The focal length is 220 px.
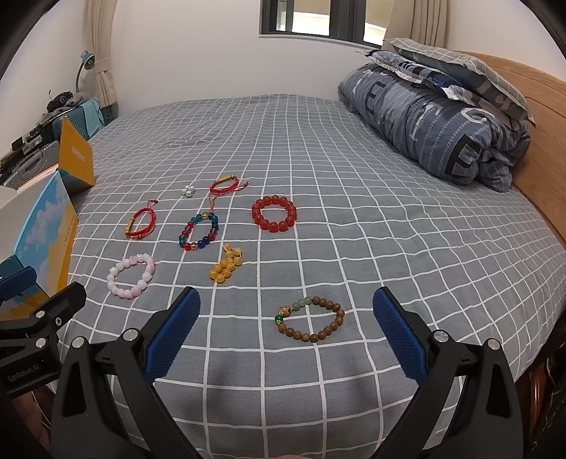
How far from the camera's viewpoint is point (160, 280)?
22.0cm

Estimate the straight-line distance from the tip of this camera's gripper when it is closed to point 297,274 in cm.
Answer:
11.8

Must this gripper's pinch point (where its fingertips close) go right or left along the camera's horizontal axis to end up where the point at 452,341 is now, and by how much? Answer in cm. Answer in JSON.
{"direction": "right", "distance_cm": 6.2}

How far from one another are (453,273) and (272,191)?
325 millimetres

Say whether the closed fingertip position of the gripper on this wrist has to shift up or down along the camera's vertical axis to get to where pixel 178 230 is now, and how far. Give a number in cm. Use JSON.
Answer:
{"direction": "up", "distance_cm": 3.6}

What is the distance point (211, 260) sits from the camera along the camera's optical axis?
0.253 metres

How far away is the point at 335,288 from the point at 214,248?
15.7 centimetres

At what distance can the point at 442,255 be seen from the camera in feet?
0.880

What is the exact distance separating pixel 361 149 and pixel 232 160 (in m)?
0.402

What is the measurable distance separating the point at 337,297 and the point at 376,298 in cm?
12.2

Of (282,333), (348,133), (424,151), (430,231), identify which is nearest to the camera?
(282,333)

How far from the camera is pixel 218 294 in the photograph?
0.217m

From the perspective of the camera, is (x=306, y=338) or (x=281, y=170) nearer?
(x=306, y=338)

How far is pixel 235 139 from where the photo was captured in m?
0.651

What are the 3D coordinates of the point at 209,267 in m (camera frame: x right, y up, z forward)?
(-0.095, -0.044, 0.245)

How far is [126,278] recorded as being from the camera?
21.6 cm

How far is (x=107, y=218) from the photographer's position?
298mm

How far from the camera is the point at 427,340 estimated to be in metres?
0.064

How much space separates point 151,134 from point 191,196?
66.0 centimetres

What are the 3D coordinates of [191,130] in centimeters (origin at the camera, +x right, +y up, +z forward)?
(-39.1, 39.7, 74.5)

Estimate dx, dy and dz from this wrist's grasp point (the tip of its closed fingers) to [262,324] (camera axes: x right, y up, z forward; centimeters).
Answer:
(-2.7, -5.5, 6.6)

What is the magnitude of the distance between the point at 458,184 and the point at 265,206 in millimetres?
548

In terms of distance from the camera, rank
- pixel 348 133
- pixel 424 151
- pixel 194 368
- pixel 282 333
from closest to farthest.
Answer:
pixel 194 368, pixel 282 333, pixel 424 151, pixel 348 133

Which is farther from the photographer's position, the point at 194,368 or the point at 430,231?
the point at 430,231

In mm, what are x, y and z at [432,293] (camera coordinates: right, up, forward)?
(180, -80, 223)

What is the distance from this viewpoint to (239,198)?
356mm
